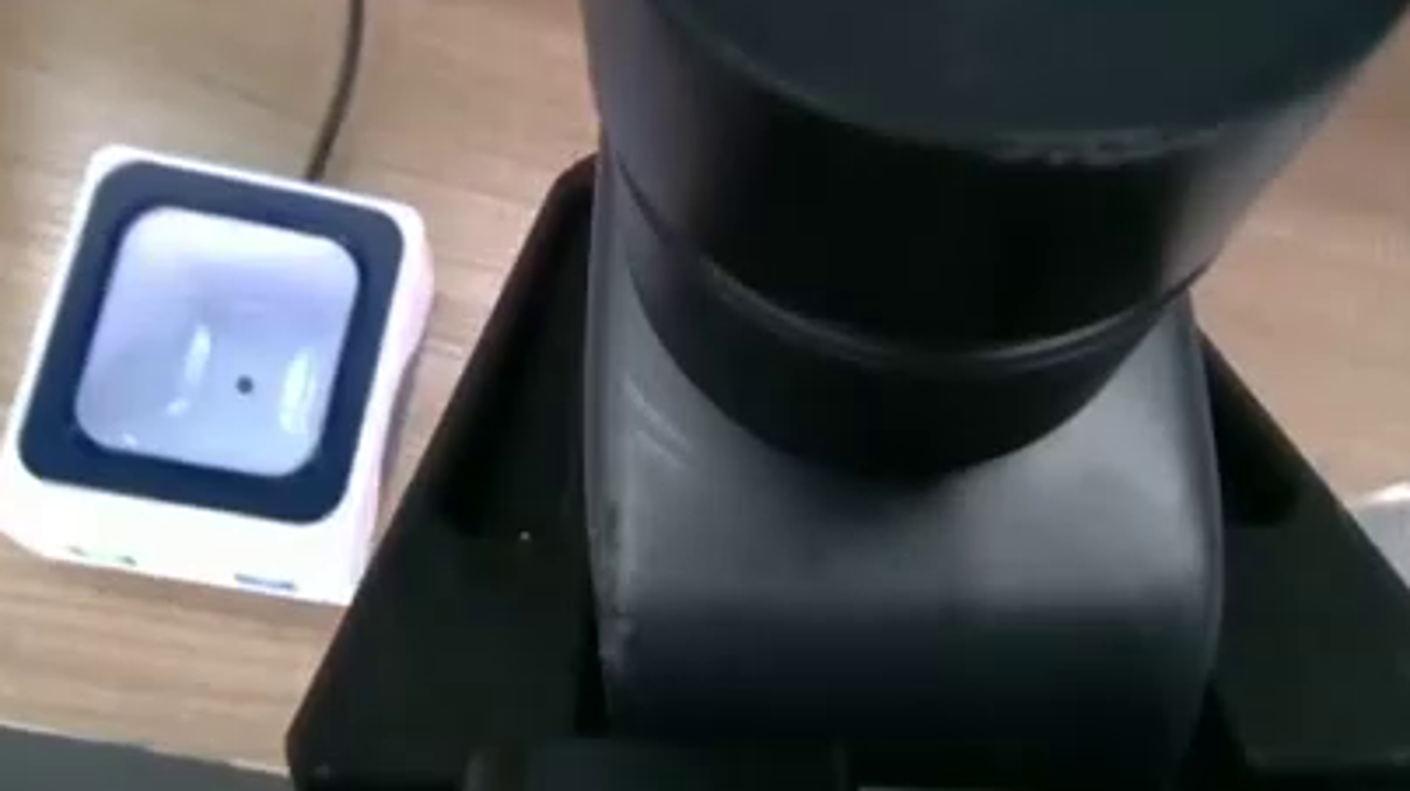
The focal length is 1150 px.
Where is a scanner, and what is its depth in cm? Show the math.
Location: (208, 348)
Endpoints: (164, 575), (259, 177)
Size in pixels = sqrt((259 - 164)^2 + (575 - 177)^2) = 409 px
Actual size: about 11.8 cm
Depth = focal length * actual size / size in pixels = 1150 * 11.8 / 409 = 33.2 cm
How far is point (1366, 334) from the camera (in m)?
0.485
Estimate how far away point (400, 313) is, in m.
0.354
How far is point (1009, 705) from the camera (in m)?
0.070
